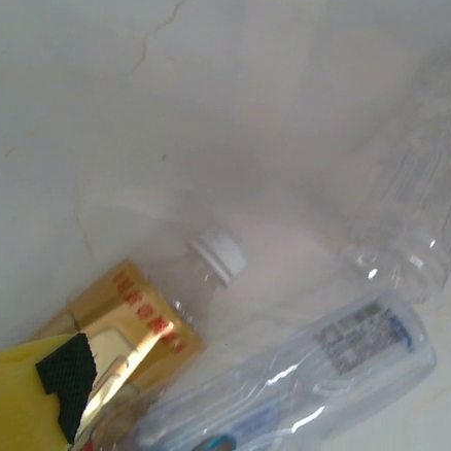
The distance separating the bottle at (403,240) from the fingertips is 135 mm.
